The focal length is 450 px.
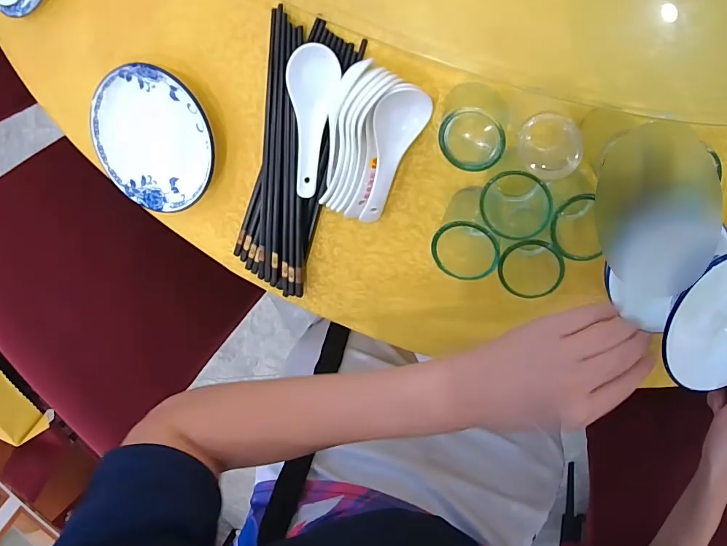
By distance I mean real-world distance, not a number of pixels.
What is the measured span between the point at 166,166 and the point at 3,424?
2437 mm

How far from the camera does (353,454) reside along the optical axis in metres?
0.491

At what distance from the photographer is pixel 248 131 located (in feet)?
1.272

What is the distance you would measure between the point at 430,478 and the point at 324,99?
41.5 centimetres

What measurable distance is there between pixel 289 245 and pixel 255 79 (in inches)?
6.45

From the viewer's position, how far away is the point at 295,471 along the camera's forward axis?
0.474 m

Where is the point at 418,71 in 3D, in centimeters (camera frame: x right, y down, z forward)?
(4.6, -15.2, 31.6)

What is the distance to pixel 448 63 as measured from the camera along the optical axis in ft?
1.003

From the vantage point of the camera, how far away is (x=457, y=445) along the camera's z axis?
0.502 m

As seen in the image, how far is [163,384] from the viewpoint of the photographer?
1.886 ft

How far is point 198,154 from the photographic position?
1.350ft

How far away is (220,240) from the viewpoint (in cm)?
47.1

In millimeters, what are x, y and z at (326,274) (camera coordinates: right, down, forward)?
(-38, 2, 458)

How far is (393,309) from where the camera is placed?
0.459 meters

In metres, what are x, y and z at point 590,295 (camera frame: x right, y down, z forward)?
(0.212, 0.022, 0.378)
